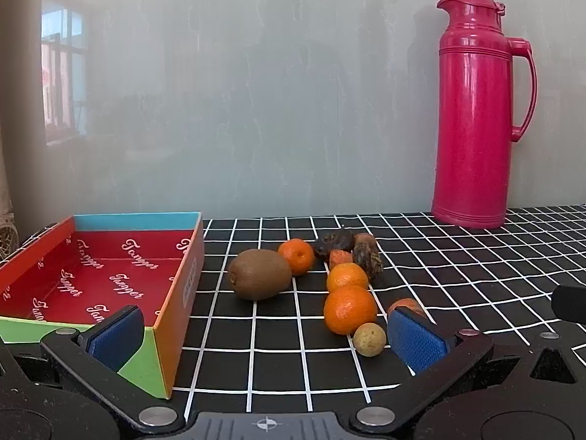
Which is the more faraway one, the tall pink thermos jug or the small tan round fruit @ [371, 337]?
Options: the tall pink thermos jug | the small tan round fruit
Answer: the tall pink thermos jug
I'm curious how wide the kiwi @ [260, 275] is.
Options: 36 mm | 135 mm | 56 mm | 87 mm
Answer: 56 mm
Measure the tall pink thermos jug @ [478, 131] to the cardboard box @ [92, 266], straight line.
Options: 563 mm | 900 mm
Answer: 563 mm
